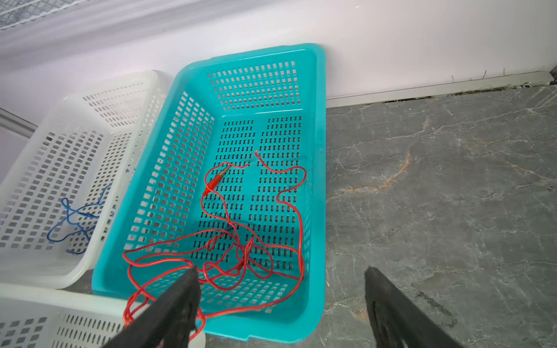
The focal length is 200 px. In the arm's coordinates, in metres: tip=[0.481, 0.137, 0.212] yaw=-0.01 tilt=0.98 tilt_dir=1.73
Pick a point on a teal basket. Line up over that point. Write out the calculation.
Teal basket: pixel (244, 103)
Where the gripper would land: (305, 278)
Offset right in the image ≈ -0.114 m
Offset up in the image ≈ 0.293 m
Image right, in the arm's axes = (cos(yaw), sin(yaw)) = (cos(-0.01), sin(-0.01)) = (1.000, -0.010)
Image up, in the arm's axes = (-sin(yaw), cos(yaw)) = (0.010, 1.000)
Move = offset right · image right + offset up · image up = -0.114 · (1.000, -0.010) + 0.293 · (0.010, 1.000) = (-0.111, 0.294) m
New position = tip + move = (0.481, 0.137) + (-0.111, 0.294) = (0.370, 0.431) m
Distance to move = √((-0.111)² + 0.294²) = 0.314 m
Lined up already (within 0.02 m)? 0.314 ≥ 0.02, so no
